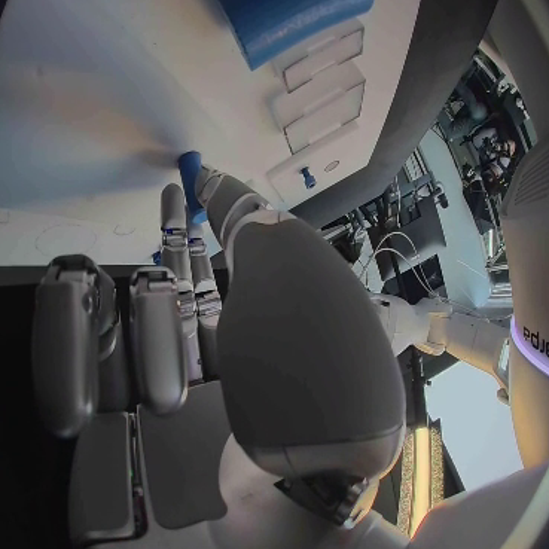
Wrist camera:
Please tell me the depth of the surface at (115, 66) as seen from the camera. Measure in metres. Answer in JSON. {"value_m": 0.051}
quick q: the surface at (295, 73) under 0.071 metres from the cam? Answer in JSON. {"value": false}
